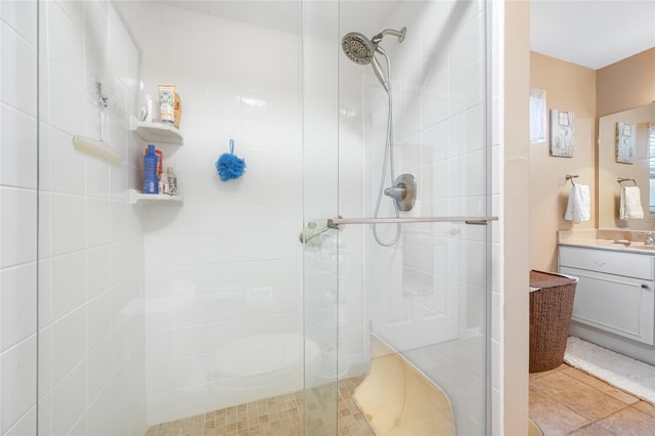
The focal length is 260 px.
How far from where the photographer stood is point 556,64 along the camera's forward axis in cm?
232

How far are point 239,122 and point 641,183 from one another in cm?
323

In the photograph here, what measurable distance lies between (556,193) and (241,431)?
2.93 m

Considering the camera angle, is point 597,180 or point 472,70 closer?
point 472,70

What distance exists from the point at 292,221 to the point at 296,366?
0.87 metres

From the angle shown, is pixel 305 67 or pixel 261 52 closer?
pixel 305 67

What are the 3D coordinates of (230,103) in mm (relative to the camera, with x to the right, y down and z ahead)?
(-551, -651, 1511)

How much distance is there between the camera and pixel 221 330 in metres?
1.50

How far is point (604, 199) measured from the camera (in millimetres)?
2416

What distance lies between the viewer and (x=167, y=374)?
1409 mm

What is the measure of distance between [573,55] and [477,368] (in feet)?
9.11

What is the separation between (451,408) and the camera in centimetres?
107

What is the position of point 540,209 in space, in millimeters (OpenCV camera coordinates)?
(1820, -74, 2260)

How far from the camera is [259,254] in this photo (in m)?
1.57

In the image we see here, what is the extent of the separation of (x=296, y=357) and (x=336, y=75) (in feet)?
4.98

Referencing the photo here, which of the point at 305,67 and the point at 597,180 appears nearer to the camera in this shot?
the point at 305,67

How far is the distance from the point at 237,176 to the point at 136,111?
550mm

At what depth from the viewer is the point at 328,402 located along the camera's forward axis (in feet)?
2.84

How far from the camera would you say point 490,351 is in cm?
99

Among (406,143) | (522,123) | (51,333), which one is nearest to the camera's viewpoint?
(51,333)

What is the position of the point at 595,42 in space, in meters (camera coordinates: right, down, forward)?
(2.10, -1.37, 2.07)

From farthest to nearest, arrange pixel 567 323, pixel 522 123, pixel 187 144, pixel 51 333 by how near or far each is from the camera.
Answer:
pixel 567 323 → pixel 187 144 → pixel 522 123 → pixel 51 333

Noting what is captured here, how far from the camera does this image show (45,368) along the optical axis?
2.15ft
